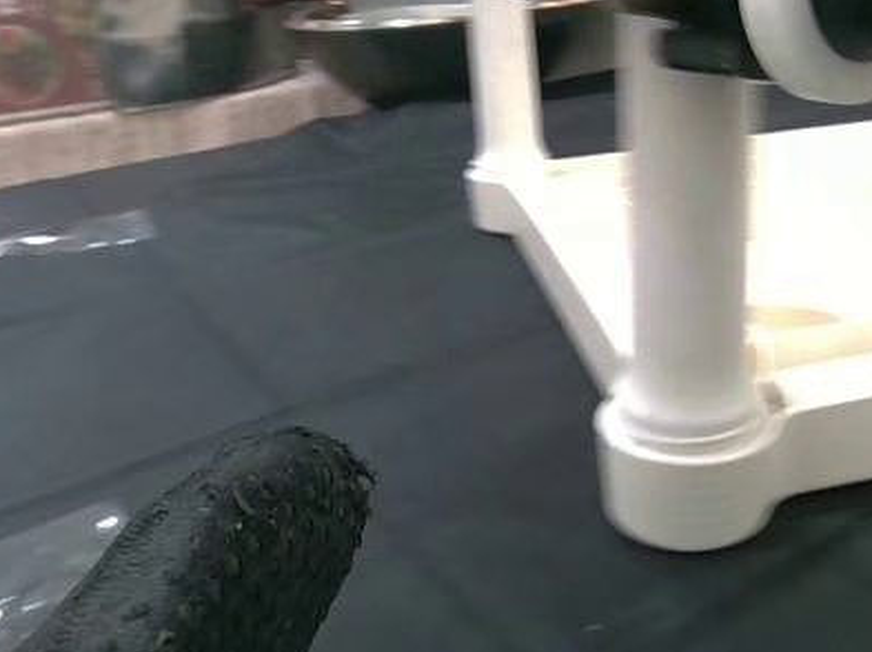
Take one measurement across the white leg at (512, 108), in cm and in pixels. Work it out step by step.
Physical size ~ 3.7 cm
Opposite edges: (473, 108), (537, 109)
Size in pixels = sqrt((537 - 473)**2 + (109 - 108)**2) = 64 px
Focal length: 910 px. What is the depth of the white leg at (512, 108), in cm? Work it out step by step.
Depth = focal length * physical size / size in pixels = 910 * 3.7 / 64 = 52.6 cm
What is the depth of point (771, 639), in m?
0.230
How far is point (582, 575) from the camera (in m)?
0.255
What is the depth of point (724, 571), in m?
0.254
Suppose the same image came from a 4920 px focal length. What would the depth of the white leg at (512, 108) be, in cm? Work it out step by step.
Depth = focal length * physical size / size in pixels = 4920 * 3.7 / 64 = 284.4 cm
